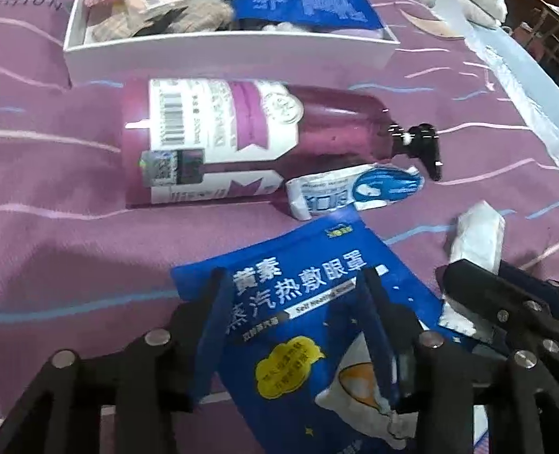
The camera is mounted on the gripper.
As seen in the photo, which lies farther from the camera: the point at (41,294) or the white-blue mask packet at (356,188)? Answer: Probably the white-blue mask packet at (356,188).
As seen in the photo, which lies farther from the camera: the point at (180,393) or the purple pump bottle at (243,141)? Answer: Probably the purple pump bottle at (243,141).
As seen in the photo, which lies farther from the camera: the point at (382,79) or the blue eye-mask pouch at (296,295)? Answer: Probably the point at (382,79).
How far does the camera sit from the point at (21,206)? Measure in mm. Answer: Its depth is about 111 mm.
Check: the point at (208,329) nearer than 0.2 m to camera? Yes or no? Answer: Yes.
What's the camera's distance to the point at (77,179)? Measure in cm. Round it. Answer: I'd estimate 13 cm.
